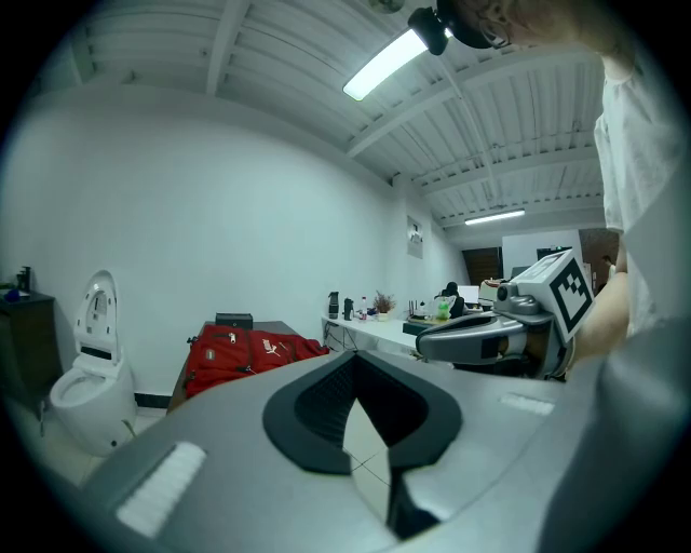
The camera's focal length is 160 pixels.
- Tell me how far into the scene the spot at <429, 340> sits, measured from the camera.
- approximately 14 cm
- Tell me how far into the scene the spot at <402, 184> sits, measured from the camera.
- approximately 223 cm
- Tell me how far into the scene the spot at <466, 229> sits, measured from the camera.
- approximately 354 cm
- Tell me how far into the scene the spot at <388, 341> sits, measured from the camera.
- approximately 94 cm
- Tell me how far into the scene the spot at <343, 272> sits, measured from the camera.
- approximately 171 cm
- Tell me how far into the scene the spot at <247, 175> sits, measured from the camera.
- approximately 110 cm
